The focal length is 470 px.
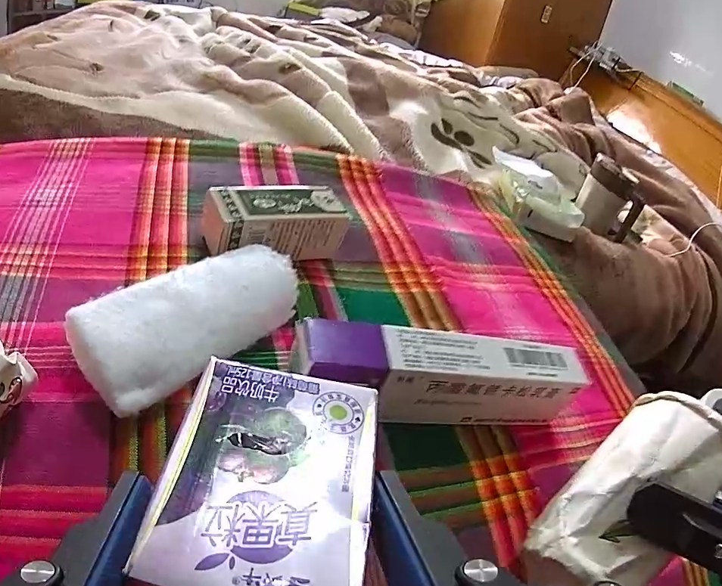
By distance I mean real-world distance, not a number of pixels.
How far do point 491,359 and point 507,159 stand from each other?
1.736 ft

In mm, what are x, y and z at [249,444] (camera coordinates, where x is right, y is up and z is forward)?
(-26, -36, 105)

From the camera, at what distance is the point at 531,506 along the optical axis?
0.18 m

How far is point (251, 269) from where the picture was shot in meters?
0.19

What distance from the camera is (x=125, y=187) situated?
0.25 metres

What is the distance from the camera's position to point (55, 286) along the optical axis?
7.02 inches

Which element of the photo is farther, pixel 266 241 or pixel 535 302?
pixel 535 302

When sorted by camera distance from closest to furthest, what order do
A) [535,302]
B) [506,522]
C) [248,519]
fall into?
[248,519] < [506,522] < [535,302]

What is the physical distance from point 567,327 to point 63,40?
30.16 inches

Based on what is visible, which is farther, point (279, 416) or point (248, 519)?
point (279, 416)

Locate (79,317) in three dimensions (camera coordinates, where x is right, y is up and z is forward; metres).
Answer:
(-0.099, -0.007, 0.144)

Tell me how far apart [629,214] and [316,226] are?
652 mm

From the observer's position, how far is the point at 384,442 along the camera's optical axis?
17.7 centimetres

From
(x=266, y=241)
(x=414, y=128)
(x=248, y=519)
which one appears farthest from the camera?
(x=414, y=128)

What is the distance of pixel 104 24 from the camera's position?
2.485 feet

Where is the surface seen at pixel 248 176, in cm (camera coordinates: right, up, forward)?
(-7.2, 7.9, 29.8)

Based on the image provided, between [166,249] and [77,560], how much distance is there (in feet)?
0.59

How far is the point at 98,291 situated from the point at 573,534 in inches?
8.48

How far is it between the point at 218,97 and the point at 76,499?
58.3 cm

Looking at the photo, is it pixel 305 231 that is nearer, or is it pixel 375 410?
pixel 375 410

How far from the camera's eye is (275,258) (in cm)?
20.4

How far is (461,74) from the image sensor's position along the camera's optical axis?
4.795 feet

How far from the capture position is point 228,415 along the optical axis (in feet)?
0.36
